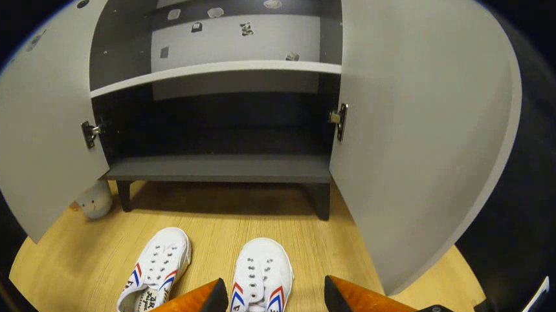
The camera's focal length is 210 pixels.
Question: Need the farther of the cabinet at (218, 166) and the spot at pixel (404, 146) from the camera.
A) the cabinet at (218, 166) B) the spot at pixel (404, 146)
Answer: A) the cabinet at (218, 166)

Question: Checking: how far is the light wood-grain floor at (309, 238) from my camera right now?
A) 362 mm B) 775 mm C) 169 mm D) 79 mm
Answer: A) 362 mm

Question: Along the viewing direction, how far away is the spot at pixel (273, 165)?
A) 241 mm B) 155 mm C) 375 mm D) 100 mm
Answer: C) 375 mm

